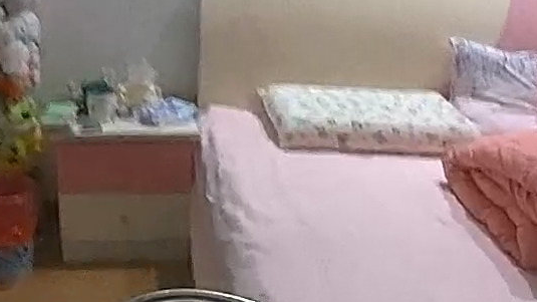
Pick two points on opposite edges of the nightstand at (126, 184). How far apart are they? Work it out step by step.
Real size ≈ 46.0 cm
Edge pixels: (124, 120), (129, 260)
Size in pixels = sqrt((129 - 124)^2 + (260 - 120)^2) = 140 px
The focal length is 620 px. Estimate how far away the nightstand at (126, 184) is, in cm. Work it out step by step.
Distance = focal length * real size / size in pixels = 620 * 46.0 / 140 = 203.7 cm
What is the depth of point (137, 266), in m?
2.04
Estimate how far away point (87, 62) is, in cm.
210.3
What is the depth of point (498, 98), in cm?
203.3
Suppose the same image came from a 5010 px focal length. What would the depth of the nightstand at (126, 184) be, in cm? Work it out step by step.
Distance = focal length * real size / size in pixels = 5010 * 46.0 / 140 = 1646.1 cm
